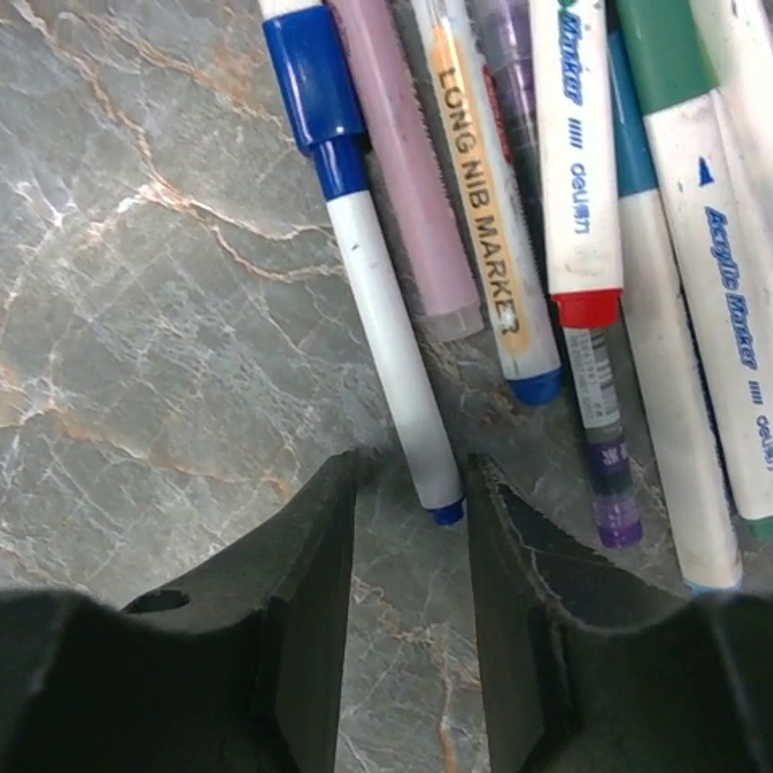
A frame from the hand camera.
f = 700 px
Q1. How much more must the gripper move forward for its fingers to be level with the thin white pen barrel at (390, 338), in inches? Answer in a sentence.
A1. The remaining forward travel before the fingers are even with the thin white pen barrel at (390, 338) is 0.6 inches.

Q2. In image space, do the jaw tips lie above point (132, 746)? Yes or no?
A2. Yes.

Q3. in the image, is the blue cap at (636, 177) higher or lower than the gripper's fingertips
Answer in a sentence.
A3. The blue cap at (636, 177) is higher in the image.

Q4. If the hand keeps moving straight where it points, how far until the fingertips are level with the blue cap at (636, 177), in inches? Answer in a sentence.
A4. The gripper's remaining advance to be level with the blue cap at (636, 177) is 1.4 inches.

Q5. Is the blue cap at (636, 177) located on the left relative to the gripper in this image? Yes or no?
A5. no

